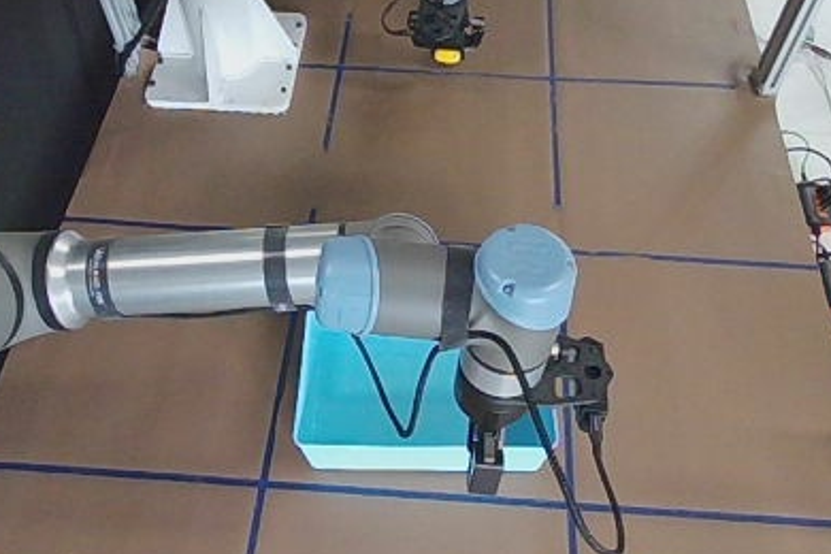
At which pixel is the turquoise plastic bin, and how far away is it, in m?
(365, 403), 1.073 m
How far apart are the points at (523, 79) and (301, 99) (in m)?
0.411
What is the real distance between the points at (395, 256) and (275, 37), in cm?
97.0
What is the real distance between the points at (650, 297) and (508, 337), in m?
0.663
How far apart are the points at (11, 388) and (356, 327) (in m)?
0.732
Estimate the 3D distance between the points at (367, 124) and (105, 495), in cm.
73.9
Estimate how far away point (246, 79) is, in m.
1.438
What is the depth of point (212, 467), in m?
1.035
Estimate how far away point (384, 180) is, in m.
1.321
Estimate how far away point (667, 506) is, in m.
1.007
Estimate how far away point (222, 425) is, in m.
1.067
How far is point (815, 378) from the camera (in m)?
1.114
